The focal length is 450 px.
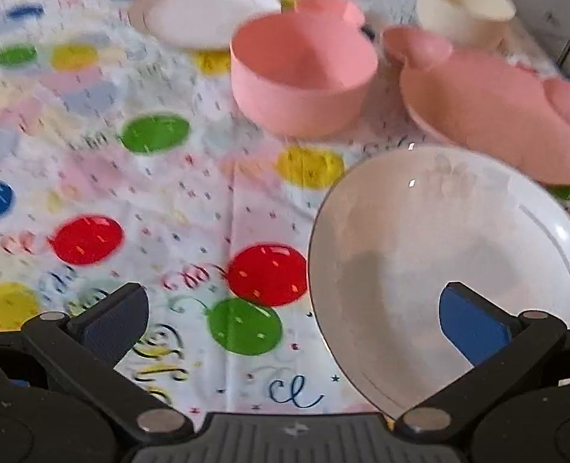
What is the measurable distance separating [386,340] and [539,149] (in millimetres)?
250

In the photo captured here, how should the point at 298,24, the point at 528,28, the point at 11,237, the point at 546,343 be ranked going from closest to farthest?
the point at 546,343
the point at 11,237
the point at 298,24
the point at 528,28

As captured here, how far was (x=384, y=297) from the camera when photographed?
275 mm

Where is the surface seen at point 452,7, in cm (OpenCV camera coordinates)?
(17.3, -22.6, 40.2)

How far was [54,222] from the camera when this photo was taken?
275 millimetres

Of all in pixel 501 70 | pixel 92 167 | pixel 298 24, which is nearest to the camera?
pixel 92 167

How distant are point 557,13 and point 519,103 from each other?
0.947 meters

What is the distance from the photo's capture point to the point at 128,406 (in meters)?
0.066

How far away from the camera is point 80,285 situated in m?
0.255

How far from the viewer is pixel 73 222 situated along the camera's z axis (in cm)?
27.8

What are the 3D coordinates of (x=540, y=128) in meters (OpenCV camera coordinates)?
(0.248, -0.094, 0.382)

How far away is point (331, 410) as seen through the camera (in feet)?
0.768

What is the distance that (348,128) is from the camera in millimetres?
355

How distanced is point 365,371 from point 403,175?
0.141 meters

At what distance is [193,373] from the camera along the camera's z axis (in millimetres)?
237

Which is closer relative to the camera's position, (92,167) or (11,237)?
(11,237)

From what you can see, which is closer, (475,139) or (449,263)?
(449,263)

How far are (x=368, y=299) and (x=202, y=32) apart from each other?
303 mm

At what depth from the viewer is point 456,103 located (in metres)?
0.387

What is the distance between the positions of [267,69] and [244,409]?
273 millimetres

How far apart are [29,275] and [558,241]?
0.358m

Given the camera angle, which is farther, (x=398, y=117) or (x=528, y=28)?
(x=528, y=28)

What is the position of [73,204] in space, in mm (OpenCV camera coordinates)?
(-144, -15, 286)
